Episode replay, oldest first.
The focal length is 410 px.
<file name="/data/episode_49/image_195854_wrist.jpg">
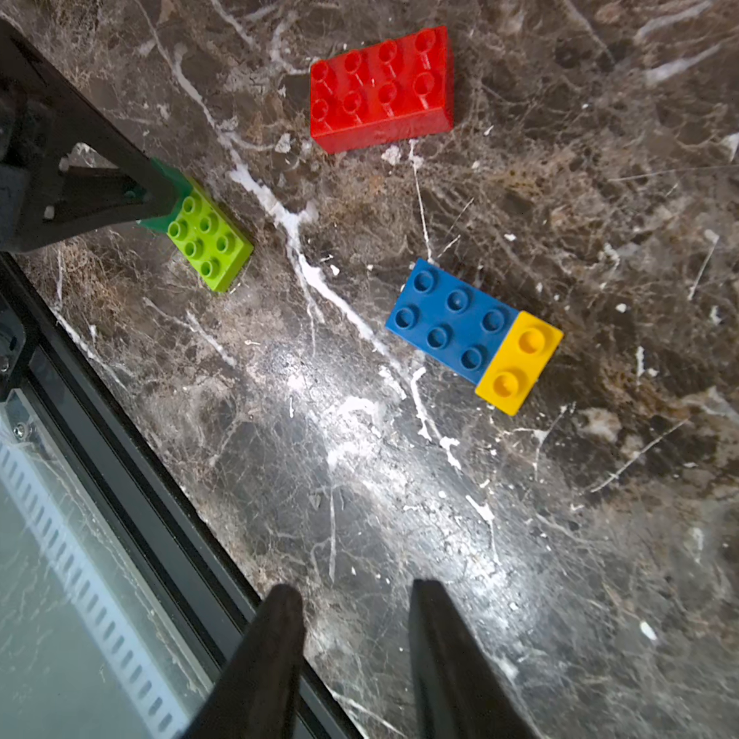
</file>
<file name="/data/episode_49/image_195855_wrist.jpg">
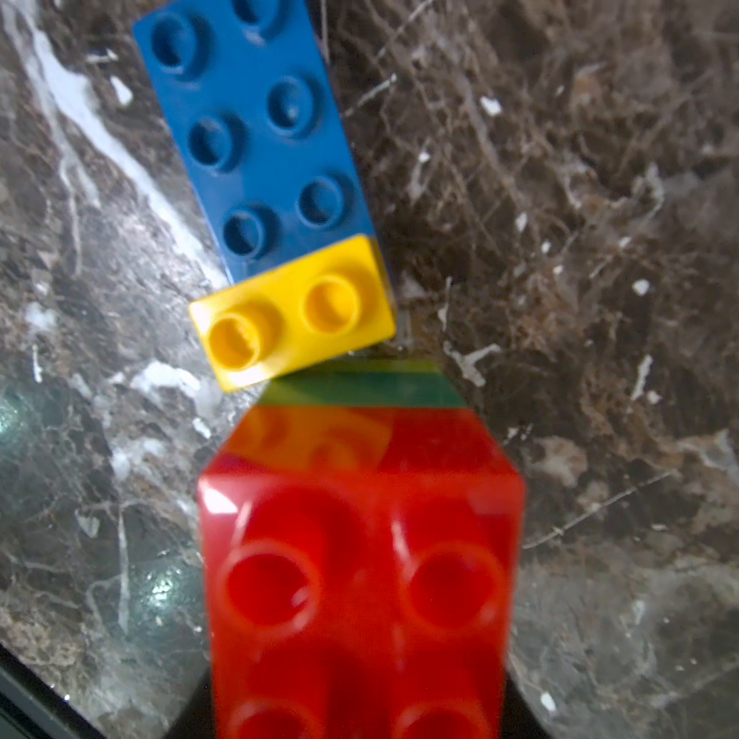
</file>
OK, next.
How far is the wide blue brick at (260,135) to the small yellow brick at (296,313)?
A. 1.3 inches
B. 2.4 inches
A.
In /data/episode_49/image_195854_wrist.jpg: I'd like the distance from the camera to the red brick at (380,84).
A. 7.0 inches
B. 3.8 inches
A.
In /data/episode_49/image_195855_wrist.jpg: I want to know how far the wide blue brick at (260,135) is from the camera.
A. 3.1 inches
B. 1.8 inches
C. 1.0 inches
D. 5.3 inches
A.
